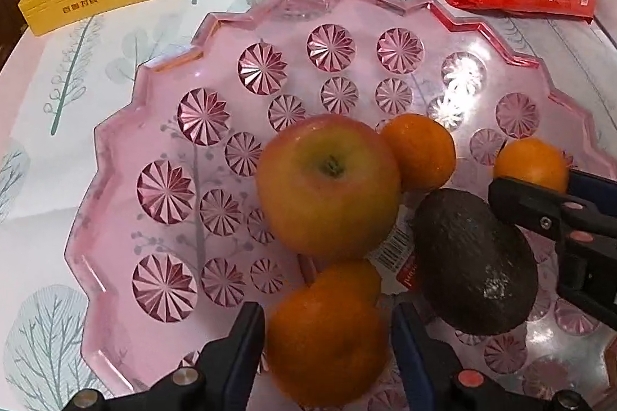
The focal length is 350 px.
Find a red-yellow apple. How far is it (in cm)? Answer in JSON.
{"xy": [326, 177], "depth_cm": 13.5}
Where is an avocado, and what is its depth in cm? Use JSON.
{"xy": [476, 269], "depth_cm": 13.3}
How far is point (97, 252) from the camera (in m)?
0.110
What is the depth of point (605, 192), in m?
0.122
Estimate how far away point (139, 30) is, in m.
0.233
